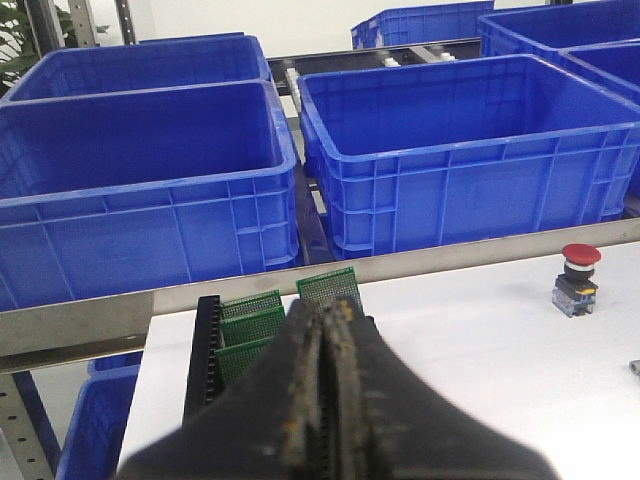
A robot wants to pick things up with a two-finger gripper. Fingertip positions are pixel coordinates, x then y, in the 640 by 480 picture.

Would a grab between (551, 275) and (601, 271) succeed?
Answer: Yes

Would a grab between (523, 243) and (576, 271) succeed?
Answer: No

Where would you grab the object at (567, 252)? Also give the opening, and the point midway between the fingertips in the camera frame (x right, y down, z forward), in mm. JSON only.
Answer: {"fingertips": [[549, 269], [608, 281]], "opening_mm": 58, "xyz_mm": [284, 64, 546]}

